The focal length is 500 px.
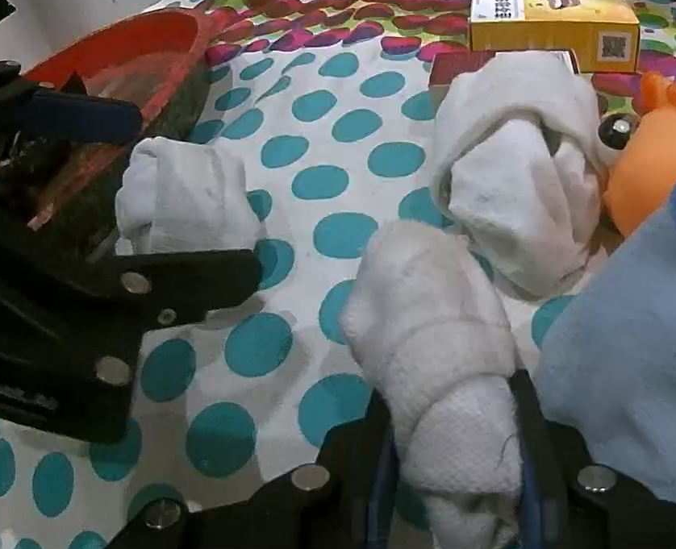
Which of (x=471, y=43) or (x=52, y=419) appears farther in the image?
(x=471, y=43)

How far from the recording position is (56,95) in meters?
0.164

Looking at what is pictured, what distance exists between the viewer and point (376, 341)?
0.101 m

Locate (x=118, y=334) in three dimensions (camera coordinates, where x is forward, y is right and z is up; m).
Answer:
(0.104, -0.050, -0.014)

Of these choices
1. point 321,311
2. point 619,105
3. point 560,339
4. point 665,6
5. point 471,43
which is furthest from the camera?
point 665,6

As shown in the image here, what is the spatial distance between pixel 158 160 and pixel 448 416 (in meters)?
0.136

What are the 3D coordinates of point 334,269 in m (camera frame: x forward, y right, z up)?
(0.174, -0.001, 0.002)

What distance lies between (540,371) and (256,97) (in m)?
0.228

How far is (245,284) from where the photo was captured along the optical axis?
5.68 inches

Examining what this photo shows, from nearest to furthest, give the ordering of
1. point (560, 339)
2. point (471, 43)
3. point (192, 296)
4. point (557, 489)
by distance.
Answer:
point (557, 489) < point (560, 339) < point (192, 296) < point (471, 43)

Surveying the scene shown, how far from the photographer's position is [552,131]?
0.420 feet

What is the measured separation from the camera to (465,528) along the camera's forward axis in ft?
0.273

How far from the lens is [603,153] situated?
124 mm

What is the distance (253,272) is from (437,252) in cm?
6.1

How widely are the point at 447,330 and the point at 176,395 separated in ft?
0.344

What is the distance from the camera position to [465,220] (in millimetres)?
140

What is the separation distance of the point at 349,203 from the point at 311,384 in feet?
0.253

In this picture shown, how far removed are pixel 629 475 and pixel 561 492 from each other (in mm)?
19

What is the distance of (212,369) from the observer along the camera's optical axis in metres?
0.162

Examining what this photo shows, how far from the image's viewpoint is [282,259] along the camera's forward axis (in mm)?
185

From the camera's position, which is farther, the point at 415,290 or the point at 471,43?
the point at 471,43

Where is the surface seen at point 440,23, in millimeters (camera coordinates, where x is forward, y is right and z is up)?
(280, 59, 159)
